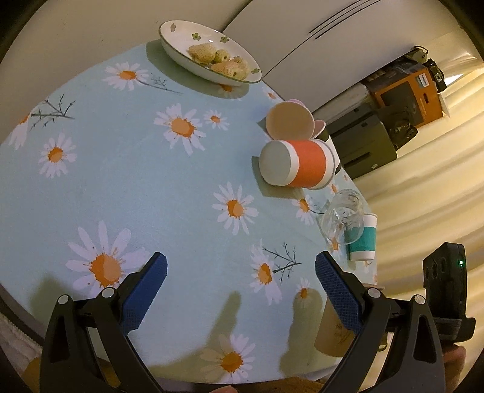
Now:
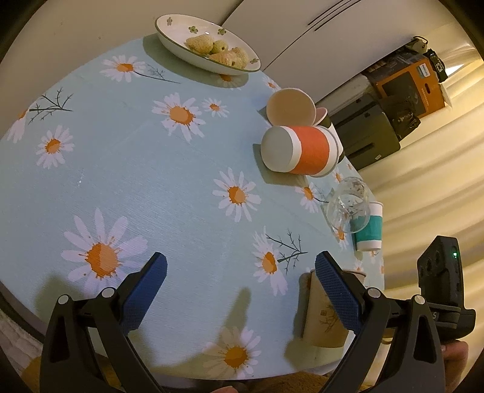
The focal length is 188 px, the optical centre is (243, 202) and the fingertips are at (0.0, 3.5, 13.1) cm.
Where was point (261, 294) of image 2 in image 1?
[256, 303]
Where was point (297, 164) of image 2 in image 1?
[295, 178]
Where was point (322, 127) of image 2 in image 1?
[320, 141]
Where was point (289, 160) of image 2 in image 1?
[287, 174]
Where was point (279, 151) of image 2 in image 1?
[277, 165]
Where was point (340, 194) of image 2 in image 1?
[335, 206]
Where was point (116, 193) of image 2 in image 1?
[118, 206]
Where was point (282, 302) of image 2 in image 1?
[276, 311]
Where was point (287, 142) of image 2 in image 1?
[285, 156]
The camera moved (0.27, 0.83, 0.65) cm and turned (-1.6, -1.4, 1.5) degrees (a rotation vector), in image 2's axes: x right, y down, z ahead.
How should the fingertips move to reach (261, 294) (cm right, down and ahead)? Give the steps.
Same point in image 1: (256, 303)
Lens distortion: too large to triangulate
Depth by eye ~ 16.4 cm
Right of the camera ~ 1.8 cm
Down from the camera ~ 8.9 cm
From the fingertips = (right, down, depth) - fingertips = (1.8, 8.9, 16.4) - (0.0, 3.5, 13.1) = (1.8, 5.4, 3.3) cm
Would closing now pinch that exact spot? no
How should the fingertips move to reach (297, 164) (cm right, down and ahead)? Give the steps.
Same point in image 1: (295, 178)
Lens distortion: small
Without the rotation = (295, 178) rotated by (1.6, 1.4, -1.5) degrees = (299, 171)
Shift in y = 171 - 164 = 7 px, too small to triangulate
Depth by eye ~ 20.5 cm
Right of the camera ~ 6.2 cm
Down from the camera ~ -4.2 cm
From the fingertips = (right, down, depth) - fingertips = (6.2, -4.2, 20.5) - (0.0, 3.5, 13.1) = (6.2, -7.7, 7.4) cm
Would closing now pinch that exact spot? no
